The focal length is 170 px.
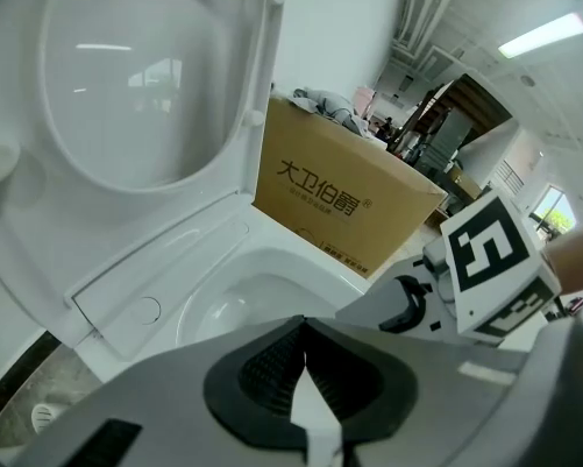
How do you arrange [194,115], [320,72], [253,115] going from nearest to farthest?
[194,115] < [253,115] < [320,72]

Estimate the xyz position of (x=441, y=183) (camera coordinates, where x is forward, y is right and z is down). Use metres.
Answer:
(2.281, 2.459, -0.818)

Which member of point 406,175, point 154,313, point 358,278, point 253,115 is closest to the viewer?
point 154,313

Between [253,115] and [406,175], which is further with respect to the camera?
[406,175]

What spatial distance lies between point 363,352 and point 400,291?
12.0 centimetres

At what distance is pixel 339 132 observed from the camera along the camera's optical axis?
1.750 feet

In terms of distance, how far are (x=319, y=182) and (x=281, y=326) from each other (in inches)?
24.34

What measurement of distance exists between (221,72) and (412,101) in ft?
17.397

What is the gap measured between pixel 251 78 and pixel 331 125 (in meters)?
0.403

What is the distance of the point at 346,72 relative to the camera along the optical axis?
116.3 cm

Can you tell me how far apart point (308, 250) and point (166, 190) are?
27.0 centimetres

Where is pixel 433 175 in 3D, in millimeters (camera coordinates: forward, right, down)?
(2366, 2374, -974)

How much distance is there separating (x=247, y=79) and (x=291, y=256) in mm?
309

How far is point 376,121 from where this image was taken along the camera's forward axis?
12.645ft

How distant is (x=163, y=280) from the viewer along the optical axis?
0.188 meters

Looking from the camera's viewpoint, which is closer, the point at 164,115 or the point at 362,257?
the point at 164,115

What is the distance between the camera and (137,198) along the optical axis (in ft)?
0.465

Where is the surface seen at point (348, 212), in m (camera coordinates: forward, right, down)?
(0.662, 0.223, -0.082)

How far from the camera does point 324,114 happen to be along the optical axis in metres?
0.545

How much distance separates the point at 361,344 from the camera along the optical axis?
69mm

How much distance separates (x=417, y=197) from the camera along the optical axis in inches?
20.90

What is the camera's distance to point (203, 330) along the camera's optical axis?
0.951 ft

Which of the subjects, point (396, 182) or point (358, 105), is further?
point (358, 105)
